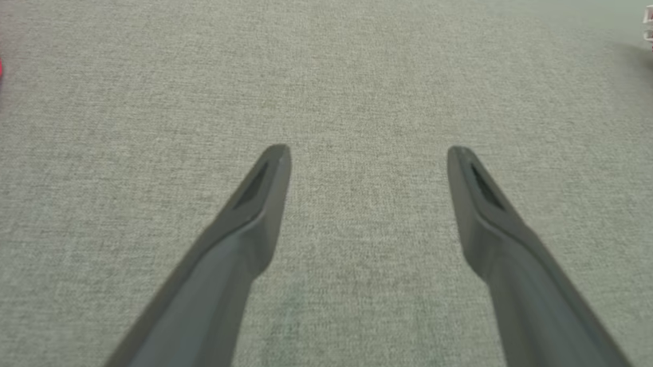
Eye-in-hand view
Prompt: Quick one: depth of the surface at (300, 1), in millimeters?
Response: Looks like 285mm.

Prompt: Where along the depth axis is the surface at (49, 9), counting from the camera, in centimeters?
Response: 24.5cm.

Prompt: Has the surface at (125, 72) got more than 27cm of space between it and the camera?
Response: No.

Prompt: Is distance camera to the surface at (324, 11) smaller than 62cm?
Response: Yes.

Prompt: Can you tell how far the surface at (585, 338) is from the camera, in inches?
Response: About 2.3in from the camera.

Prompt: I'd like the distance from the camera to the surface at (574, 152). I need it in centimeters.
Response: 20.6cm, roughly.

